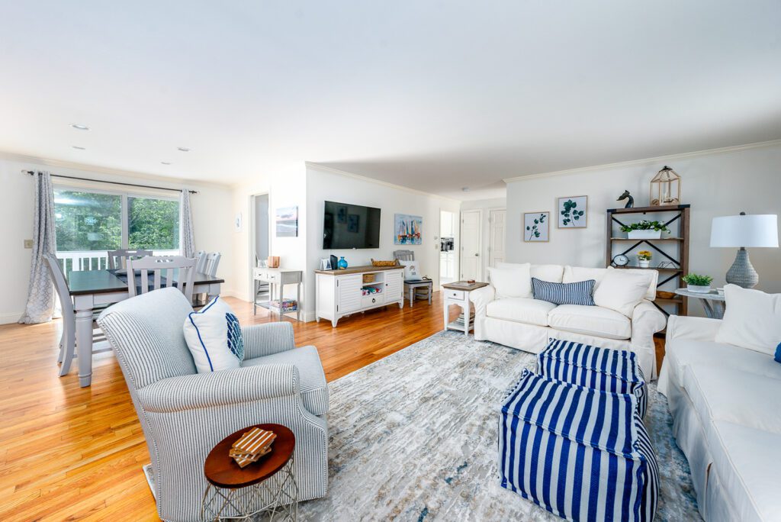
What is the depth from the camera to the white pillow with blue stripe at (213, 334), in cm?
138.5
